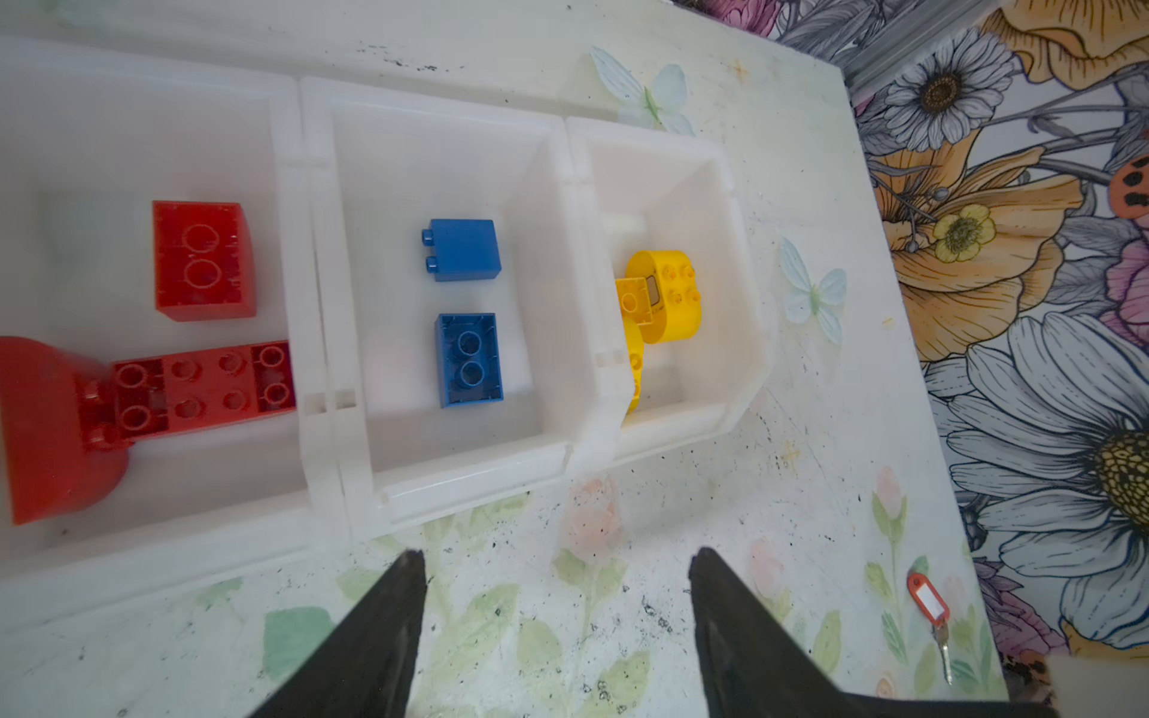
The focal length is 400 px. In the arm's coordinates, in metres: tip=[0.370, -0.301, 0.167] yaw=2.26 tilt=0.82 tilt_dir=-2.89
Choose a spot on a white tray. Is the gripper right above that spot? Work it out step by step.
White tray: pixel (473, 490)
Going straight down, the gripper lands at: (456, 517)
Gap right in the image: about 0.007 m
Gap up in the image: about 0.011 m
Image right, in the arm's axes = (cos(yaw), sin(yaw)) = (cos(2.26), sin(2.26)) = (-0.636, 0.772)
Image up, in the arm's axes = (-sin(yaw), cos(yaw)) = (-0.772, -0.636)
Move = gap right * image right + gap up * image up = 0.007 * (-0.636, 0.772) + 0.011 * (-0.772, -0.636) = (-0.013, -0.002) m
Goal = tip + move = (0.370, -0.301) + (-0.013, -0.002) = (0.357, -0.303) m
Distance to move = sqrt((-0.013)^2 + (-0.002)^2) = 0.013 m
Lined up (within 0.02 m)? 0.013 < 0.02, so yes
